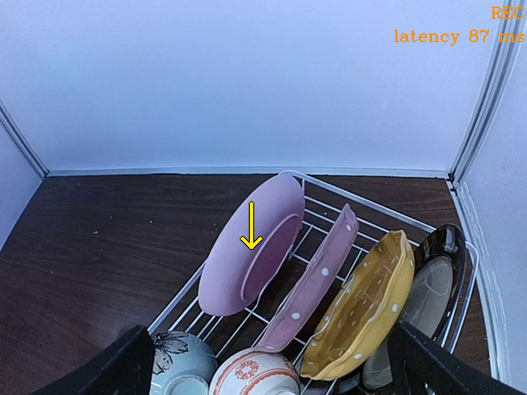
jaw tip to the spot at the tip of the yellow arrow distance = 17.1cm
